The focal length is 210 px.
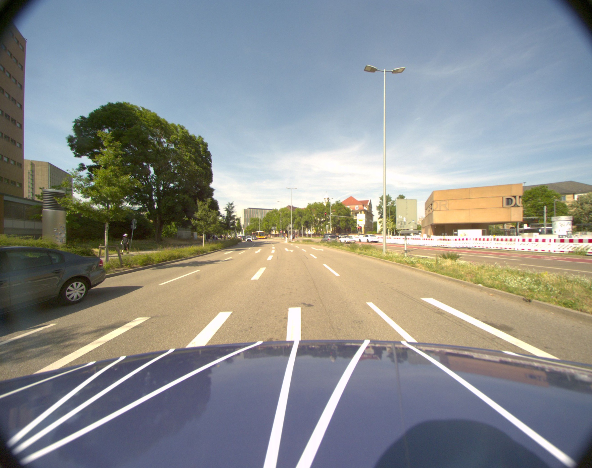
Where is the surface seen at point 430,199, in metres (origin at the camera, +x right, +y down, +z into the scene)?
(21.96, -6.12, 34.34)

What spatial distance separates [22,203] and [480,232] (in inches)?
1999

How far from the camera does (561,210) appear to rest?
7338cm

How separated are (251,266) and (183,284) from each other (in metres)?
4.14

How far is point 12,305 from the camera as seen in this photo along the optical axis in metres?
3.87

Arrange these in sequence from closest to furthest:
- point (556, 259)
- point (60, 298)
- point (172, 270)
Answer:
point (60, 298) → point (172, 270) → point (556, 259)

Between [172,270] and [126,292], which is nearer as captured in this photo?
[126,292]

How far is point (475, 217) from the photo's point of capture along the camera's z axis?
27.5 meters

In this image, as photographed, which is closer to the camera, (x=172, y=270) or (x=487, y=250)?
(x=172, y=270)

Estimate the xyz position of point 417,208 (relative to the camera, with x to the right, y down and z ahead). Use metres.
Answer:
(6.51, -1.50, 11.24)

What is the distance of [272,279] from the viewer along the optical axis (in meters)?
7.96

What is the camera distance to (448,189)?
28.8 metres

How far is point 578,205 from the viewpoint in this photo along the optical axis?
240 feet

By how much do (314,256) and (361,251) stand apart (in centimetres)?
346

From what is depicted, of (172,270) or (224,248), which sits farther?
(224,248)

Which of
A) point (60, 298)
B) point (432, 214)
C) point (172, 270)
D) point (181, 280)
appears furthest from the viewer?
point (432, 214)

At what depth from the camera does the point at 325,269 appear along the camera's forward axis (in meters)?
9.61

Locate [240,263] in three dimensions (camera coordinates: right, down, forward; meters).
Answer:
(-3.44, 1.67, 12.70)

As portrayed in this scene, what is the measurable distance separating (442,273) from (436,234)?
1179 inches

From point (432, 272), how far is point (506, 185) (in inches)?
1158

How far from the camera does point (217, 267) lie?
37.1 feet

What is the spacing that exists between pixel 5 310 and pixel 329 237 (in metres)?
32.1

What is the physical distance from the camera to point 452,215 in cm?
2867
